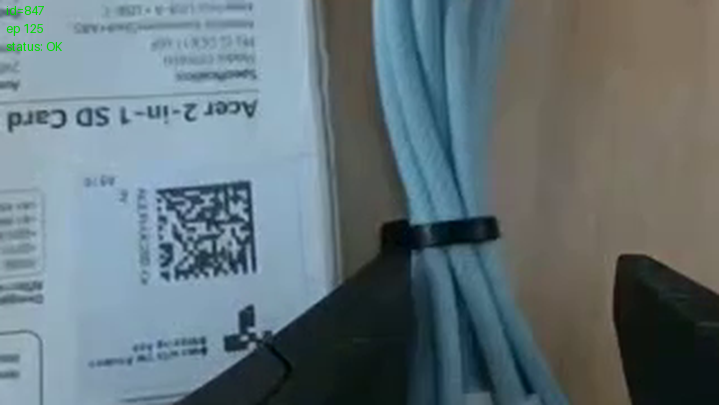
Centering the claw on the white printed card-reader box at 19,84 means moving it 70 mm to the left and 31 mm up.
